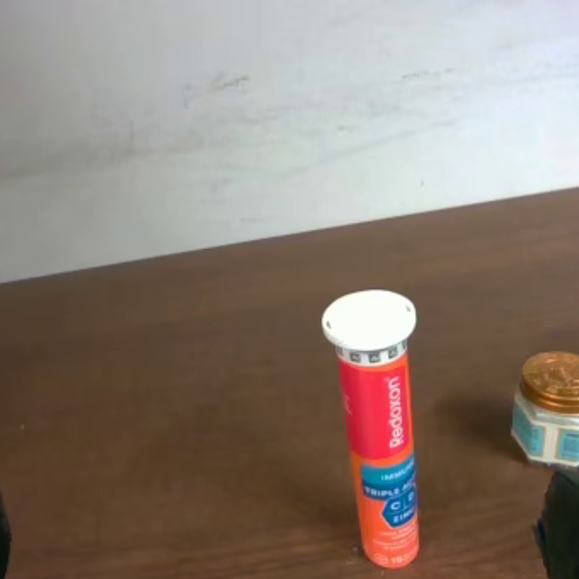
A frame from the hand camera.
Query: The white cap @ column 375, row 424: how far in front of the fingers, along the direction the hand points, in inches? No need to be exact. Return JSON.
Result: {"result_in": 4}
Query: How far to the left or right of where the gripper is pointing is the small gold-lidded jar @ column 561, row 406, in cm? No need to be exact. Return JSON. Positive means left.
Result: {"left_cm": -14}
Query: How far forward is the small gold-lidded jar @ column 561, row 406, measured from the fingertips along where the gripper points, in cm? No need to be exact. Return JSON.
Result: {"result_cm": 15}
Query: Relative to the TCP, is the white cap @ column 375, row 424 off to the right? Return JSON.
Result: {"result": true}
